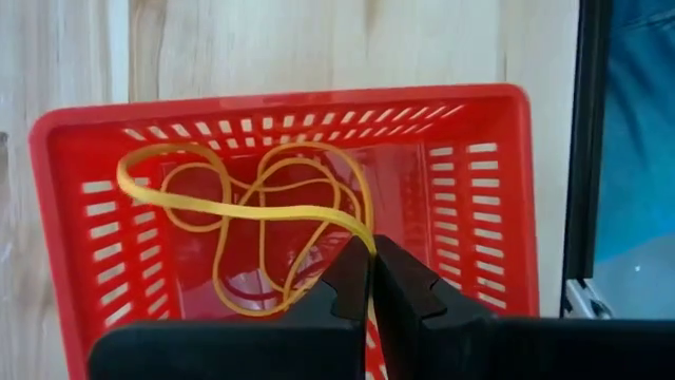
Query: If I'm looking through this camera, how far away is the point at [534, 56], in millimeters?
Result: 183 millimeters.
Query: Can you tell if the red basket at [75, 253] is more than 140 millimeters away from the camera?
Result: No.
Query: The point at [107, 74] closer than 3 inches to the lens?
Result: No.
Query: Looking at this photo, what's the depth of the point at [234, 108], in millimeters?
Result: 98 millimeters.
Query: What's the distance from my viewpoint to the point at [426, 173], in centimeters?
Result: 17.0 centimeters.
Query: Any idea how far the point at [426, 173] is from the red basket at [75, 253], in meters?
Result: 0.142 meters.
